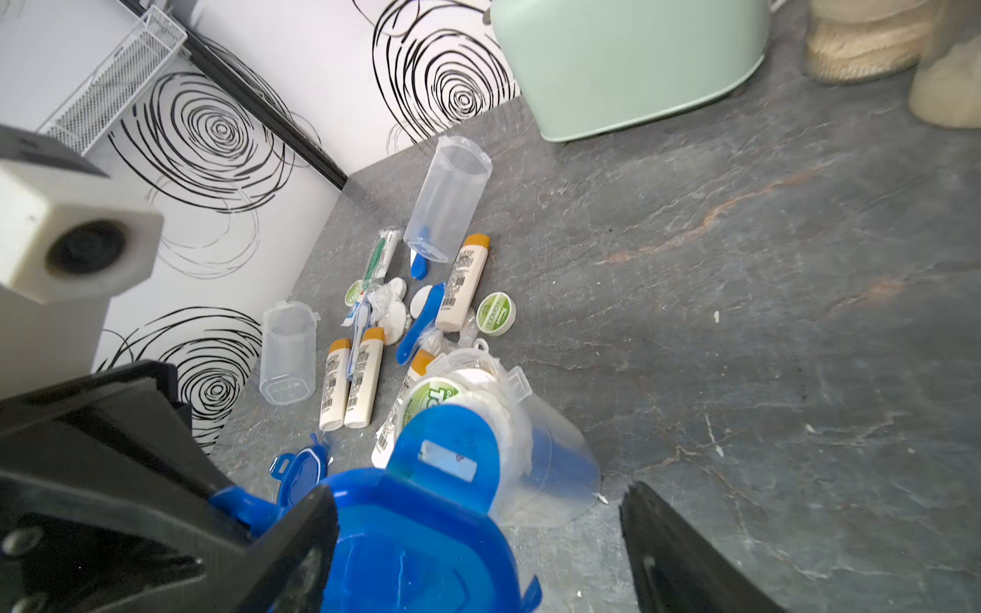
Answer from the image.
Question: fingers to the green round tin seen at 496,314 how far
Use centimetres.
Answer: 27.5 centimetres

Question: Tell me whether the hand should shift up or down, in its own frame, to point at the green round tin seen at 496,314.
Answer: down

